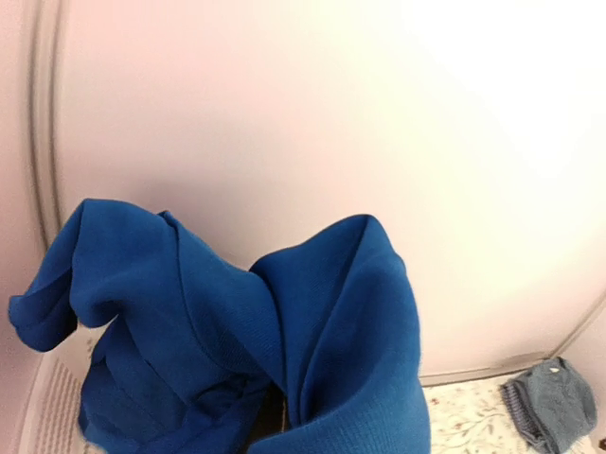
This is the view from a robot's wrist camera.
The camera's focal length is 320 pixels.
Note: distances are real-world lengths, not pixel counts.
Give an estimate of the distance between pixel (x=356, y=113) and pixel (x=19, y=206). Use a full sentence.

Between pixel (x=356, y=113) and pixel (x=19, y=206), the distance is 34.9 cm.

How far are pixel (x=488, y=134) and pixel (x=460, y=310) from each other? Use a full sentence.

Pixel (x=488, y=134) and pixel (x=460, y=310) sit about 30.6 cm from each other.

Compare pixel (x=19, y=206) with pixel (x=561, y=160): which one is closer to the camera? Use a full sentence.

Between pixel (x=561, y=160) and pixel (x=19, y=206), the nearer to the camera turns out to be pixel (x=19, y=206).

What's the extra depth of pixel (x=177, y=173) beyond pixel (x=189, y=69)? Use a full sentence.

The depth gap between pixel (x=189, y=69) and the farther pixel (x=177, y=173) is 5.2 cm.

